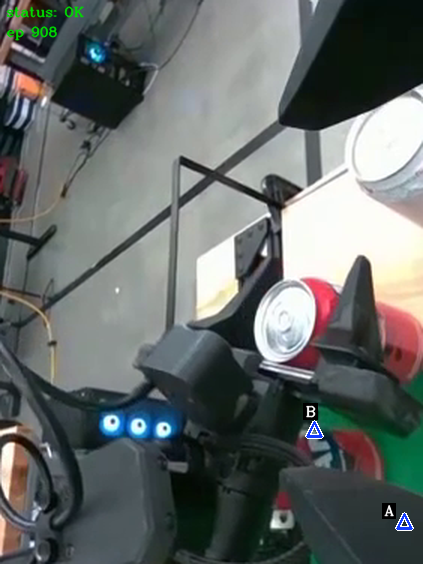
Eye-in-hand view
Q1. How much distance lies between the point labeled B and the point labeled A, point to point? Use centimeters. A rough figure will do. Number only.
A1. 31

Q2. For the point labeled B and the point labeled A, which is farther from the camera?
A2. point labeled B

